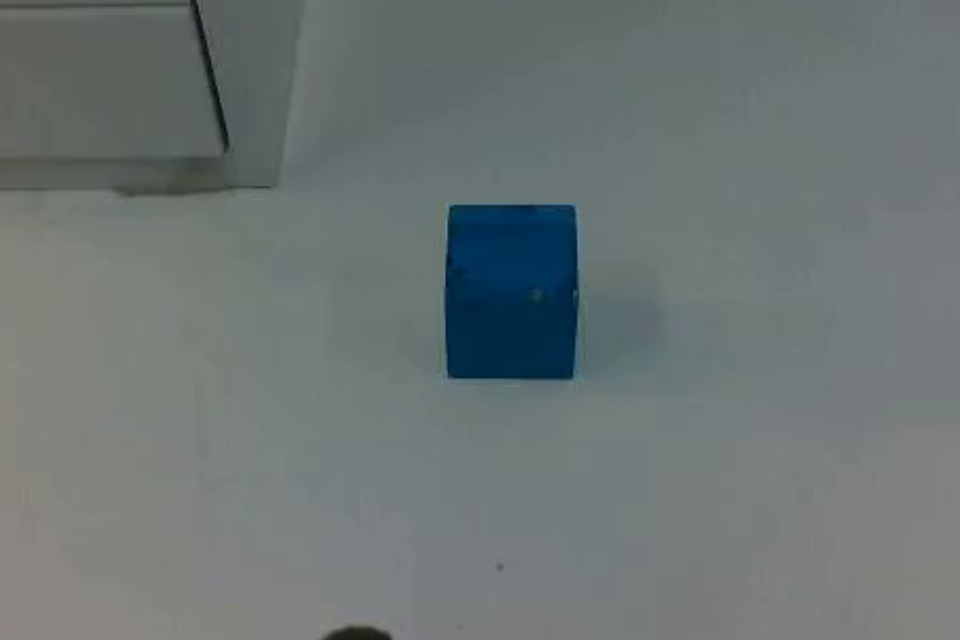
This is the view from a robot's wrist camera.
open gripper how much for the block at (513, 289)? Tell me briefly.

The estimated width of the block at (513, 289) is 0.050 m.

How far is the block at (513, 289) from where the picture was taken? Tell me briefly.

The camera sees the block at (513, 289) at a depth of 0.472 m.

